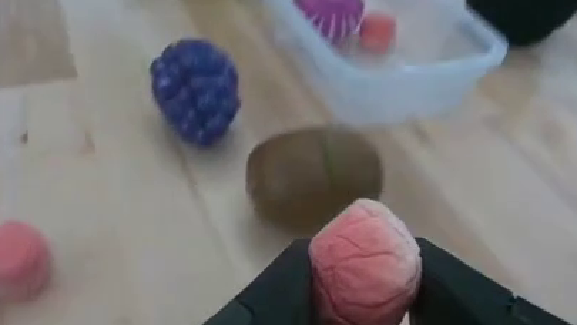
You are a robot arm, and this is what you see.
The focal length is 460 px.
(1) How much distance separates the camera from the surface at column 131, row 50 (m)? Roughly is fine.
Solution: Maybe 0.33m.
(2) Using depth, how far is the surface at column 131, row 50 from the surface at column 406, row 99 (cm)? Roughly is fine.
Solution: Estimated: 19cm.
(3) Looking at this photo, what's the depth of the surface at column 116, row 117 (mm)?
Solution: Roughly 283mm from the viewpoint.
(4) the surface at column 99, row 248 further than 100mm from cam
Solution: yep
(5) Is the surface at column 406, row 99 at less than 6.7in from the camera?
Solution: nope
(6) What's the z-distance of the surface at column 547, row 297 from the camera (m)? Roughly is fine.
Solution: 0.22m.
